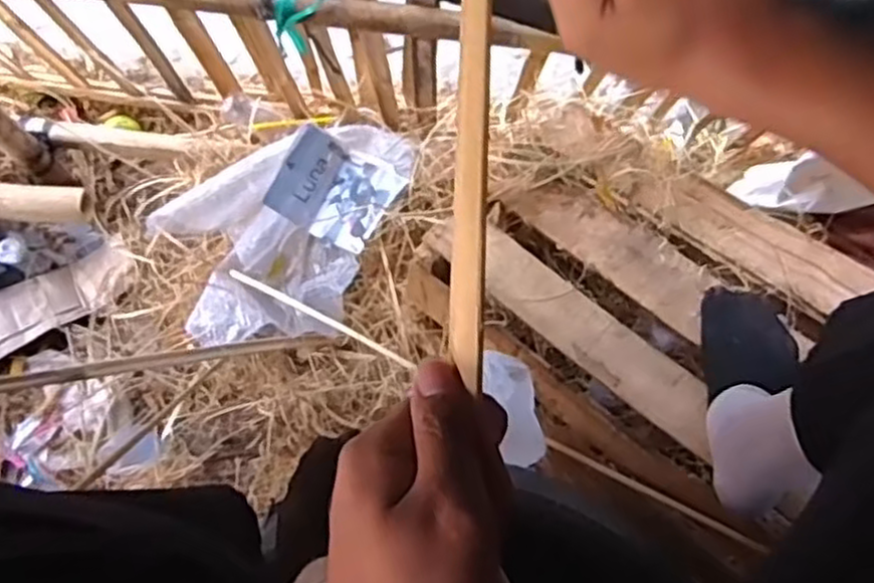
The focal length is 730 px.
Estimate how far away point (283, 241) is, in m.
1.085
